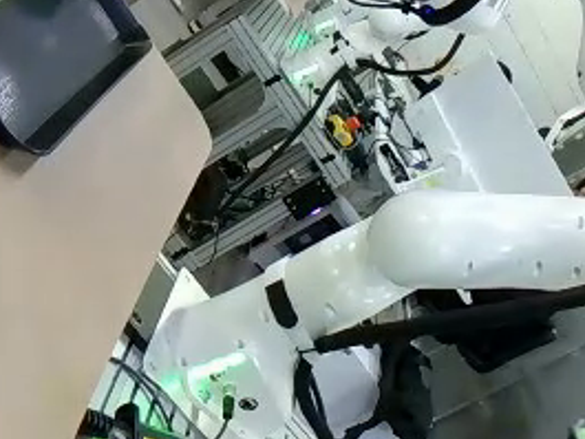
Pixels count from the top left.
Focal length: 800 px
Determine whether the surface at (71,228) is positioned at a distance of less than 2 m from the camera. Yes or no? Yes
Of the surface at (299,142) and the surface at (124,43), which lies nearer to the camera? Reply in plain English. Closer: the surface at (124,43)
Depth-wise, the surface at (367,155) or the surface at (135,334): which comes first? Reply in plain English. Looks like the surface at (135,334).
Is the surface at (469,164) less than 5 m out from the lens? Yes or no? Yes
